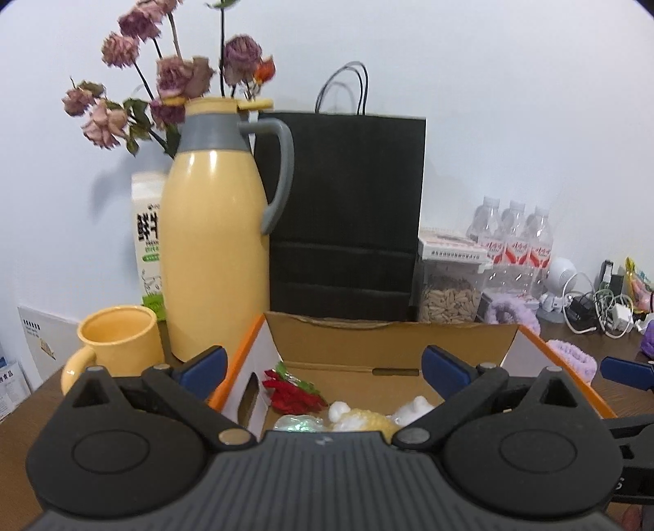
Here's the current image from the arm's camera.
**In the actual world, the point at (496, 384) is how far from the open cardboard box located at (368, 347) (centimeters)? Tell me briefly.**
Just about 26.6 cm.

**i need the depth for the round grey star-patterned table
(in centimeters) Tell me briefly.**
I can't spot any round grey star-patterned table.

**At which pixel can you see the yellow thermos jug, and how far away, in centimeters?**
(217, 245), 29.9 cm

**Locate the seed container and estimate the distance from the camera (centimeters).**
(450, 294), 43.5 cm

